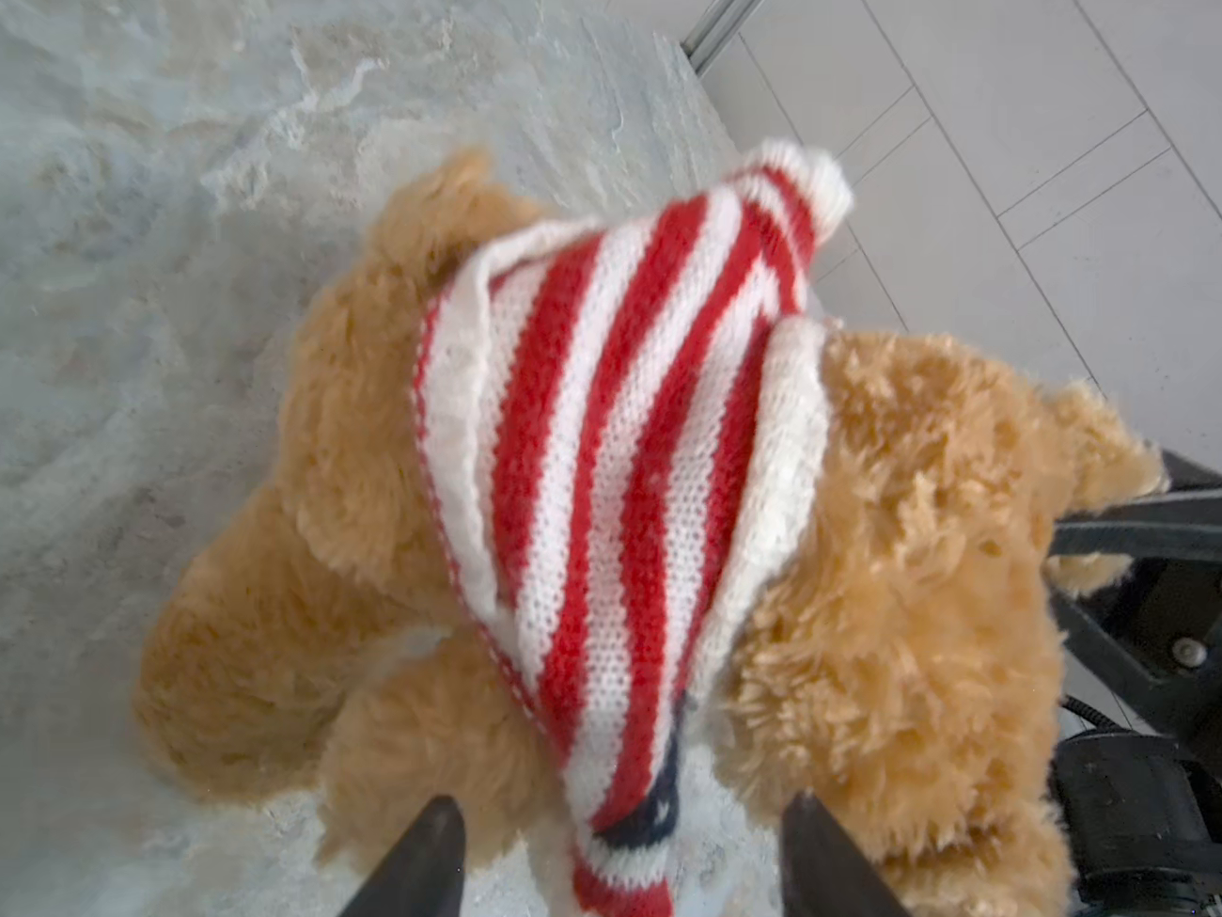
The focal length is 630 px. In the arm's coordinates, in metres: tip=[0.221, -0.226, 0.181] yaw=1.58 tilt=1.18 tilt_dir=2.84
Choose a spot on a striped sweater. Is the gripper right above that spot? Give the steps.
Striped sweater: at (607, 469)
Spot straight below the gripper: (295, 894)
Gap right in the image ~ -0.009 m, after correcting for the viewing angle (in raw pixels, the point is right of the landing spot)
Gap up in the image ~ 0.052 m
Image right, in the arm's axes = (cos(yaw), sin(yaw)) = (cos(1.58), sin(1.58)) = (-0.009, 1.000)
Image up, in the arm's axes = (-sin(yaw), cos(yaw)) = (-1.000, -0.009)
Move = gap right * image right + gap up * image up = -0.009 * (-0.009, 1.000) + 0.052 * (-1.000, -0.009) = (-0.052, -0.009) m
New position = tip + move = (0.221, -0.226) + (-0.052, -0.009) = (0.169, -0.235) m
Distance to move = sqrt((-0.052)**2 + (-0.009)**2) = 0.053 m
Lined up (within 0.02 m)? 0.053 >= 0.02, so no
